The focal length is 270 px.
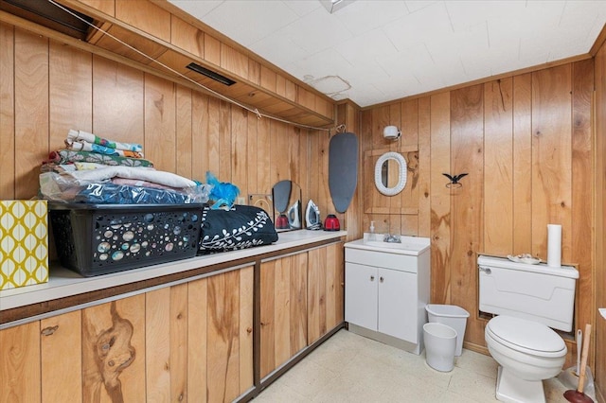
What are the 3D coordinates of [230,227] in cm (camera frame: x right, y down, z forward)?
(-41, 15, 153)

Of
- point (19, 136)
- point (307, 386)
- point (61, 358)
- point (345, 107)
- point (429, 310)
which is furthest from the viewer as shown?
point (345, 107)

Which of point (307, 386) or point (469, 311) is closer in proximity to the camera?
point (307, 386)

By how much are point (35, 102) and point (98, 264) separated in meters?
0.82

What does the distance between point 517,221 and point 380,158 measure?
49.3 inches

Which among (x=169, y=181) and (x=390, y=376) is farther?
(x=390, y=376)

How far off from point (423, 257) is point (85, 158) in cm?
240

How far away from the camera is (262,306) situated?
1.73 m

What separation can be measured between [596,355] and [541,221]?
0.91 meters

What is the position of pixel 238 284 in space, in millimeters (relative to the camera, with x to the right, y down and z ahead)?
(-381, 487, 1572)

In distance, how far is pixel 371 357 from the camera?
216 cm

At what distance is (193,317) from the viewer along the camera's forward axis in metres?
1.35

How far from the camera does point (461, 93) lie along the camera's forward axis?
233cm

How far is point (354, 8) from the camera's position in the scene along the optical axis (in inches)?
53.8

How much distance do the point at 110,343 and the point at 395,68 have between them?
2.33 meters

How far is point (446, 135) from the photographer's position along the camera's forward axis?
7.89ft

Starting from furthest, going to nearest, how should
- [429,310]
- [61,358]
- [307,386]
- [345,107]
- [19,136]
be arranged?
[345,107], [429,310], [307,386], [19,136], [61,358]

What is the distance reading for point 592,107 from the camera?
183cm

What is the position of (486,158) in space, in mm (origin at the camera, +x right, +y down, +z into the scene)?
(1522, -358, 2223)

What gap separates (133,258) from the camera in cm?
112

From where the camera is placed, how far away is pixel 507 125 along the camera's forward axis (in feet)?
7.01

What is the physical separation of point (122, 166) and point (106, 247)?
0.34 m

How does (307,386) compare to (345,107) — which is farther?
(345,107)
